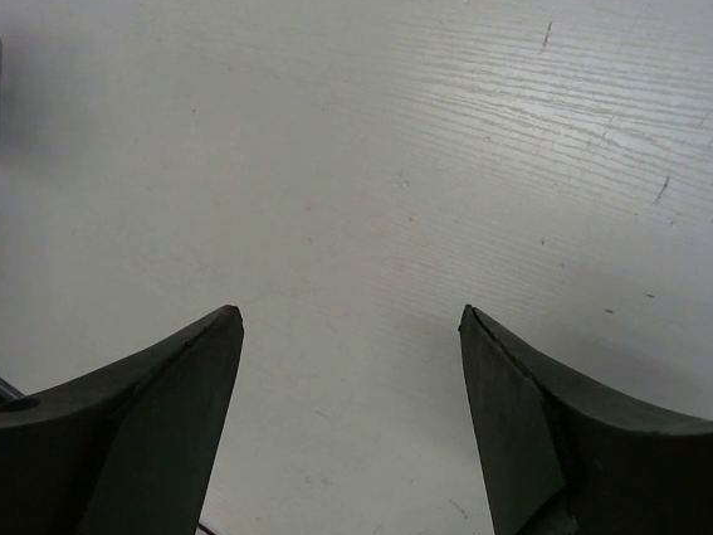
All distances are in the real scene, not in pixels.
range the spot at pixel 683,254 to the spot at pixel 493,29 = 161 mm.
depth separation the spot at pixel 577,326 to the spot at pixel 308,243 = 77 mm.
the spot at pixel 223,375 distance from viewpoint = 134 mm.
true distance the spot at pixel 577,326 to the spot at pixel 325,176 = 187 mm.
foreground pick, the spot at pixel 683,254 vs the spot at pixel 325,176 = The spot at pixel 683,254.
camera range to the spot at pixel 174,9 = 384 mm.
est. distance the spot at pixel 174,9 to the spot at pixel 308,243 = 217 mm.
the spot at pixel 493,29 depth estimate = 277 mm.
